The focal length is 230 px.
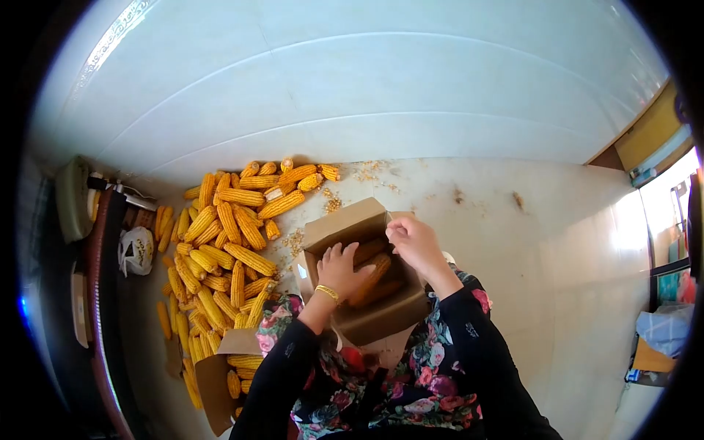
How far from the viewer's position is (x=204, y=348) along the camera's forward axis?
0.73 metres

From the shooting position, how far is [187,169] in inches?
30.91

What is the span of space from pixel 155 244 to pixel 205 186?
1.966ft

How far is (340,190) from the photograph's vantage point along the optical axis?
0.91 metres

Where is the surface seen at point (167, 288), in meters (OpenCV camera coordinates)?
(-0.964, 0.313, 0.802)

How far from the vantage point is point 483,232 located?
812 mm

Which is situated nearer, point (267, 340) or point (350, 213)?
point (267, 340)

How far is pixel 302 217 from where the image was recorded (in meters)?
0.88

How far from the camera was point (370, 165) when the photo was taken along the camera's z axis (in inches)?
36.35

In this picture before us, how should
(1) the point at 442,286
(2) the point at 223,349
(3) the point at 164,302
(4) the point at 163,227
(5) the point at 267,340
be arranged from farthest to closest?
(4) the point at 163,227
(3) the point at 164,302
(2) the point at 223,349
(5) the point at 267,340
(1) the point at 442,286

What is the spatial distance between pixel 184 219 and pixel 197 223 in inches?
9.63

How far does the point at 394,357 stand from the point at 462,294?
0.55 m

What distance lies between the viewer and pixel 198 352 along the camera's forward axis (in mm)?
723

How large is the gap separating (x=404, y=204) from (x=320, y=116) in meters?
0.47

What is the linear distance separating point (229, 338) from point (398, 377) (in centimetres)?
50.8

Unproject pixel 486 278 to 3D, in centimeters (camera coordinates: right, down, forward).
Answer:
(50.6, 20.8, 78.4)

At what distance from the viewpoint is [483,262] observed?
2.644 ft

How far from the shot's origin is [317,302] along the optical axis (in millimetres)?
346

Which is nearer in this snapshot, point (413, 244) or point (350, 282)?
point (413, 244)

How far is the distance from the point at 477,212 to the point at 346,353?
2.413 ft

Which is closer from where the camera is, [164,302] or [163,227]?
[164,302]

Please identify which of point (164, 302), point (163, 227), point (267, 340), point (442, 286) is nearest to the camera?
point (442, 286)

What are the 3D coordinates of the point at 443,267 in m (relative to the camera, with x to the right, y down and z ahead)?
(0.126, 0.062, 0.320)
